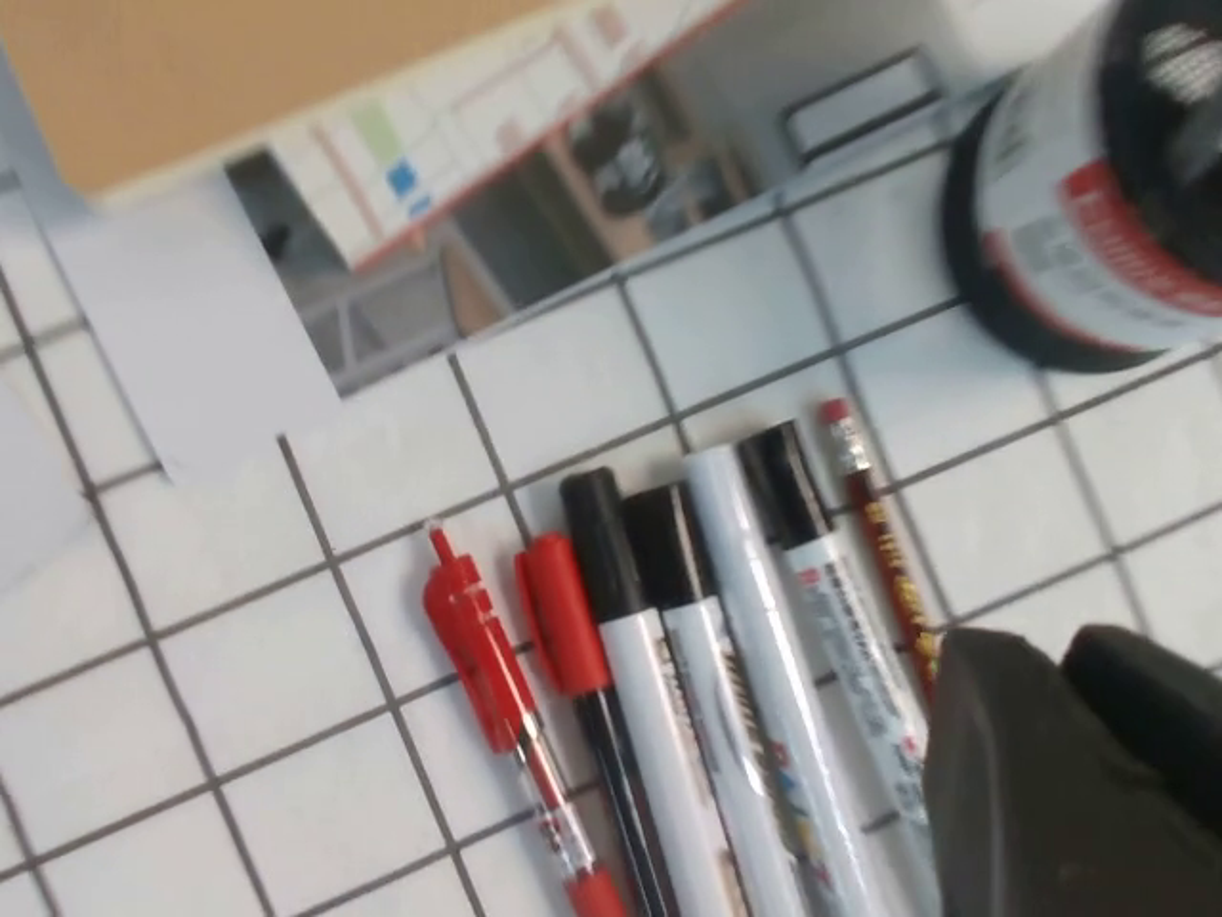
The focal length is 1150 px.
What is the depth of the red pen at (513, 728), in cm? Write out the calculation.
Physical size ~ 1.4 cm
Opposite edges: (487, 741), (537, 718)
Size in the image = sqrt((537 - 487)**2 + (741 - 718)**2) = 55 px
Distance from the camera = focal length * physical size / size in the image = 1150 * 1.4 / 55 = 29.3 cm
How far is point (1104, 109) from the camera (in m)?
0.234
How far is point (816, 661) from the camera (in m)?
0.302
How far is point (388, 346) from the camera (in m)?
0.296
